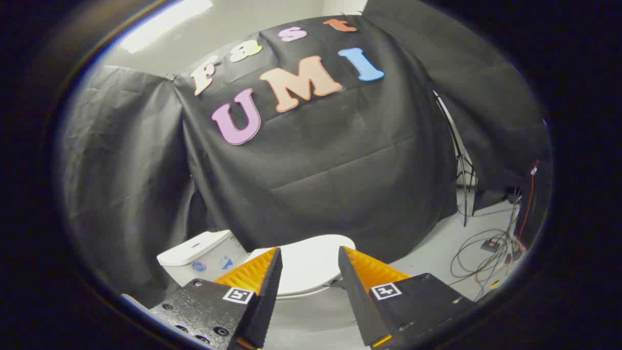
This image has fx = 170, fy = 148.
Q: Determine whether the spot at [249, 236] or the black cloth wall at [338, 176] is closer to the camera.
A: The nearer one is the black cloth wall at [338, 176].
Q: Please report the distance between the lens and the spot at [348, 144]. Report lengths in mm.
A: Around 789 mm.
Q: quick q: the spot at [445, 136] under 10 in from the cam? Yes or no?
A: no
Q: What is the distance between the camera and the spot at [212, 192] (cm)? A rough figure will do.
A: That's 90 cm.
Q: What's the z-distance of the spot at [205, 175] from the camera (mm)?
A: 886 mm or so.
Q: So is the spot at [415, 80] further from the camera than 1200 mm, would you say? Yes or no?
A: no
